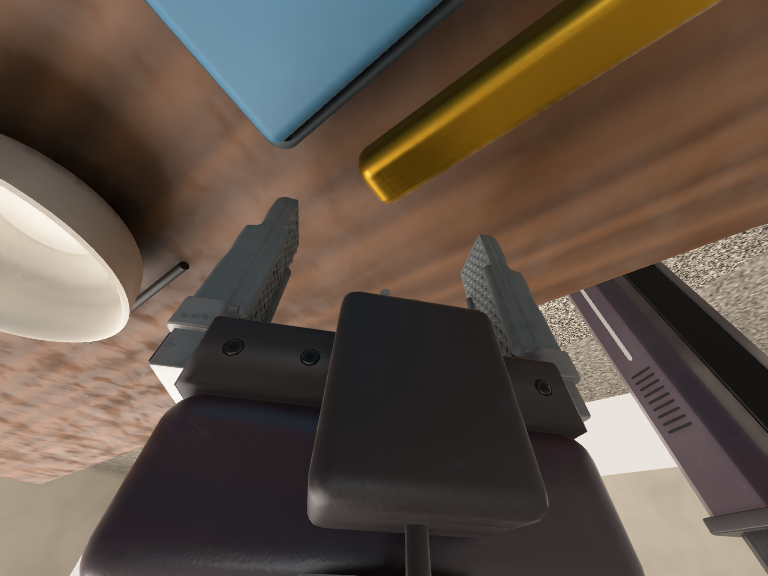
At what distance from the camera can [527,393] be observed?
0.238 feet

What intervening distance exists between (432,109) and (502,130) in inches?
0.90

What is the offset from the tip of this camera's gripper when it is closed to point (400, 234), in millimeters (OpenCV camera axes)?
(10, -9, 33)

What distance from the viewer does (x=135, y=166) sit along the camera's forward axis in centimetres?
16.2

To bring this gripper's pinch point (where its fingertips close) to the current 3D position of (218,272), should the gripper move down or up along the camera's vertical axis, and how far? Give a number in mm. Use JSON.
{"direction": "down", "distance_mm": 22}

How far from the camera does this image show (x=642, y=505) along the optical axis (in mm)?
2969

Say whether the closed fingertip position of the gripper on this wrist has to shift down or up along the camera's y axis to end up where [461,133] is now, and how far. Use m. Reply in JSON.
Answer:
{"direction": "up", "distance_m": 0.021}

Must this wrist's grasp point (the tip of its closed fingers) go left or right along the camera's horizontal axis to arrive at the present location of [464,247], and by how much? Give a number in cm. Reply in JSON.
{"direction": "right", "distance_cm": 5.4}

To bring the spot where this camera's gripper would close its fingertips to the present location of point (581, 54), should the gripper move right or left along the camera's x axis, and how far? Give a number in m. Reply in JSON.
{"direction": "right", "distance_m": 0.050}

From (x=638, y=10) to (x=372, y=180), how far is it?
0.254 ft

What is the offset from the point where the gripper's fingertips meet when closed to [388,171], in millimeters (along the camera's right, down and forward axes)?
(0, -12, -61)

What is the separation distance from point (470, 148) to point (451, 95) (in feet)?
0.053

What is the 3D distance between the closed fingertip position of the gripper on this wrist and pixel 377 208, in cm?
3.1

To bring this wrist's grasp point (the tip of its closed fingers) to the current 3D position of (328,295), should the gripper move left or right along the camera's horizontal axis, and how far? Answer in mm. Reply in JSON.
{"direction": "left", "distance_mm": 47}

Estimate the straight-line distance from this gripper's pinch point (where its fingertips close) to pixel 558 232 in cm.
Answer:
11.7

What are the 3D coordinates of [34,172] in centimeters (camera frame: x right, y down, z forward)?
(-15.8, -5.2, 12.8)

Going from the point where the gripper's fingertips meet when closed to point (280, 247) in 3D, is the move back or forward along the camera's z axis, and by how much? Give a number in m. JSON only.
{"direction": "back", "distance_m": 0.042}

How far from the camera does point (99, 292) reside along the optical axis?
20.4cm

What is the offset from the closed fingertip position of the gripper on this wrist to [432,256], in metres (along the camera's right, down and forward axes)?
(0.033, 0.005, 0.045)

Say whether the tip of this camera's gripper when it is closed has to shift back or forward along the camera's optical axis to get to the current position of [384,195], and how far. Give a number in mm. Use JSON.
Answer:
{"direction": "back", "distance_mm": 54}
